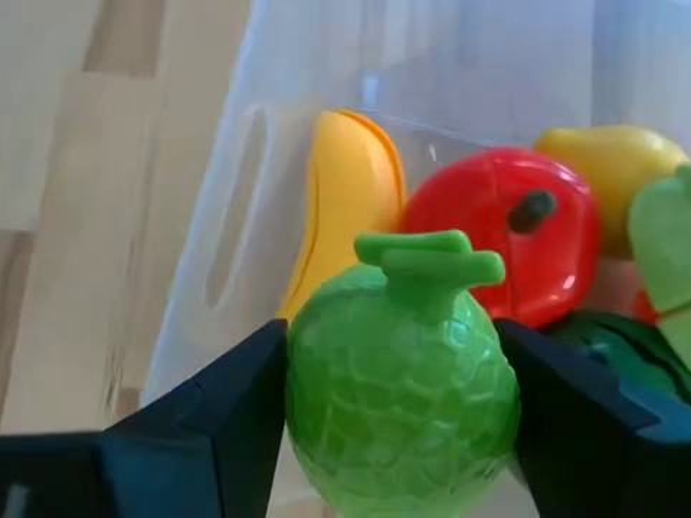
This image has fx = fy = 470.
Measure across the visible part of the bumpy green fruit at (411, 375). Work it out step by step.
Actual size ≈ 4.1 cm
Endpoints: (288, 382), (512, 370)
Apparent size = √((512 − 288)² + (382 − 370)²) = 224 px
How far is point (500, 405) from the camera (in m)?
0.080
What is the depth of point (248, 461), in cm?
7.5
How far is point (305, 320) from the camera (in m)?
0.091
